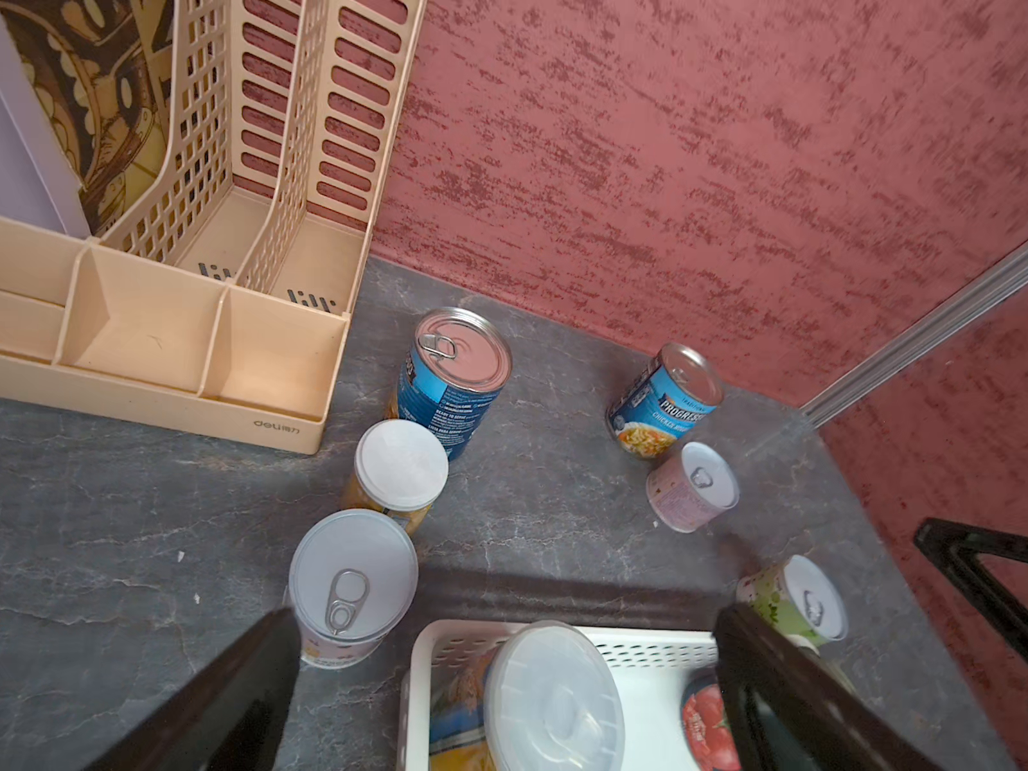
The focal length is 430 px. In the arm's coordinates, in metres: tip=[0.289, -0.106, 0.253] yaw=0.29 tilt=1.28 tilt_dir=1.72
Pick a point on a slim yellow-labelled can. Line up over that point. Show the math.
Slim yellow-labelled can: pixel (551, 695)
Going straight down, the gripper lands at: (327, 760)
Offset right in the picture ≈ 0.070 m
Offset up in the picture ≈ 0.010 m
Picture right, in the arm's axes = (cos(yaw), sin(yaw)) = (cos(0.29), sin(0.29)) = (0.958, 0.286)
Picture up, in the arm's axes = (-sin(yaw), cos(yaw)) = (-0.286, 0.958)
Move = offset right × picture right + offset up × picture up = 0.070 × (0.958, 0.286) + 0.010 × (-0.286, 0.958) = (0.064, 0.030) m
New position = tip + move = (0.289, -0.106) + (0.064, 0.030) = (0.353, -0.076) m
Distance to move = √(0.064² + 0.030²) = 0.071 m
Lined up to begin with (within 0.02 m)? 0.071 ≥ 0.02, so no
